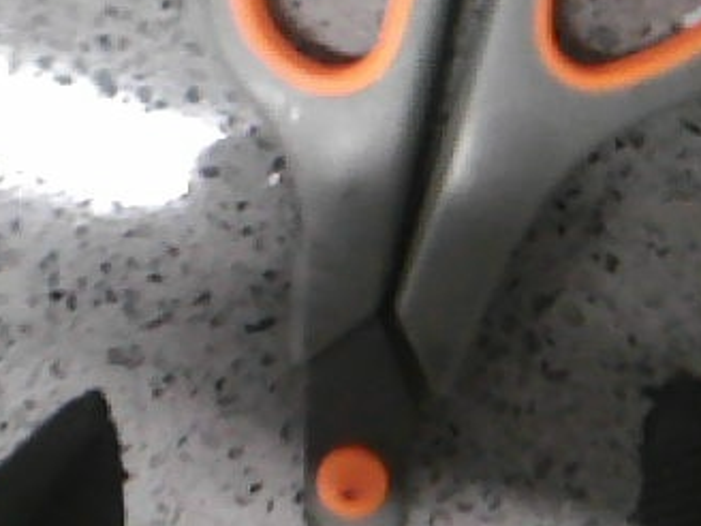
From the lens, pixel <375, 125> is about 139mm away.
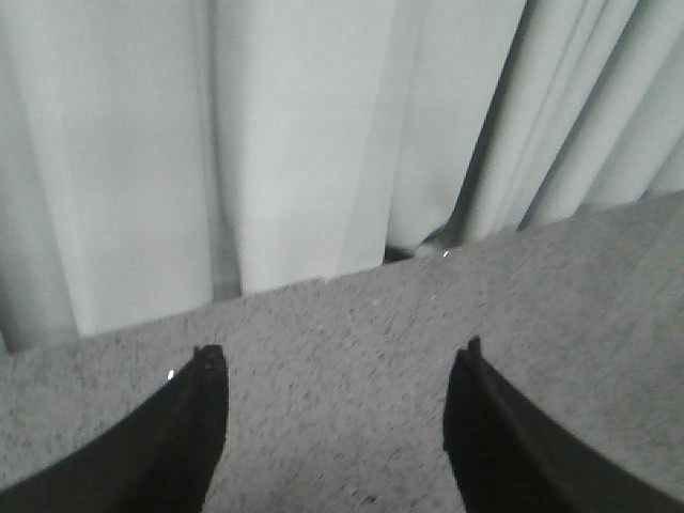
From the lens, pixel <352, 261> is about 423mm away.
